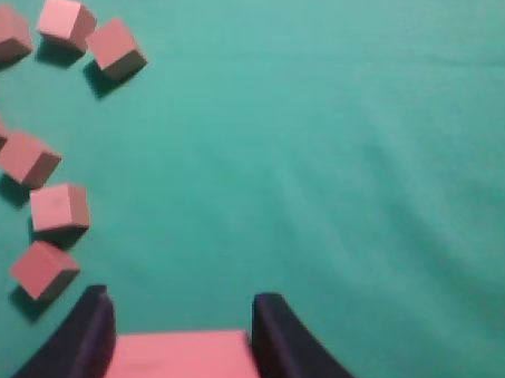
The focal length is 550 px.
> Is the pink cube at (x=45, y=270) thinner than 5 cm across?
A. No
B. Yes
B
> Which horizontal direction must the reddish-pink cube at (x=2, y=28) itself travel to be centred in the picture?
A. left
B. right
B
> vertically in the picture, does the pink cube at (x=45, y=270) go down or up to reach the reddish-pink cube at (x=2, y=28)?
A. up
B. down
A
